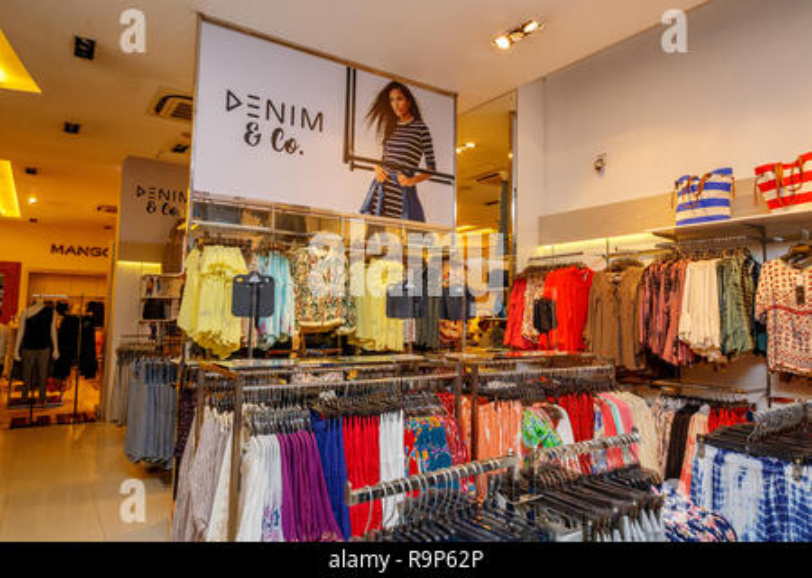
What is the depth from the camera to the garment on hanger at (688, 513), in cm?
154.4
